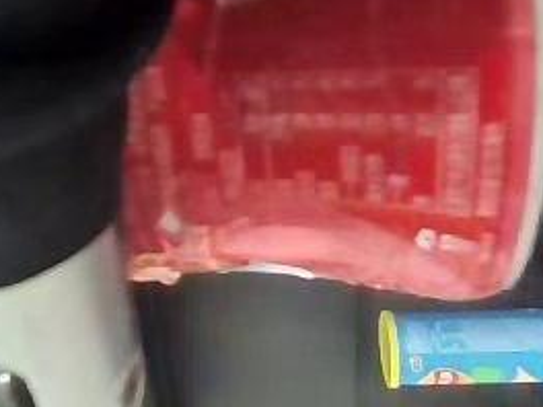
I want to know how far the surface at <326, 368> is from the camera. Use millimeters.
833 millimeters
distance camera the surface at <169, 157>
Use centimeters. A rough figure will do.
9 centimeters
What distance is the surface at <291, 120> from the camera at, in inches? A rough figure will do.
3 inches
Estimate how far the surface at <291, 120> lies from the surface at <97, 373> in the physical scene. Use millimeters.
42 millimeters
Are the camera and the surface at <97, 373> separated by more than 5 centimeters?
yes
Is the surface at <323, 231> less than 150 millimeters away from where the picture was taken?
yes
